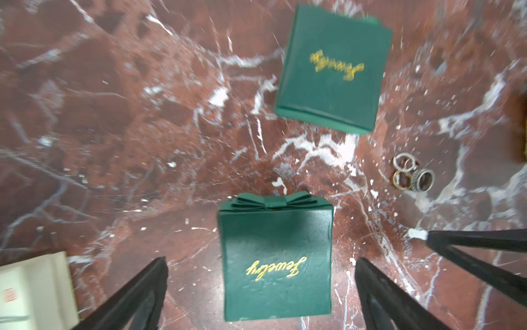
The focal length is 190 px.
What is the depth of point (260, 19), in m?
0.190
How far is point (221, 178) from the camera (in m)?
0.185
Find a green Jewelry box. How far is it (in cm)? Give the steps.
Pixel: (275, 231)
Opposite edges: (222, 258), (331, 250)
Size in the image = sqrt((331 - 222)^2 + (258 - 250)^2) = 109 px
True size ≈ 8.1 cm
Distance = focal length * true size / size in the image = 190 * 8.1 / 109 = 14.1 cm
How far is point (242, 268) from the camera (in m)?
0.137
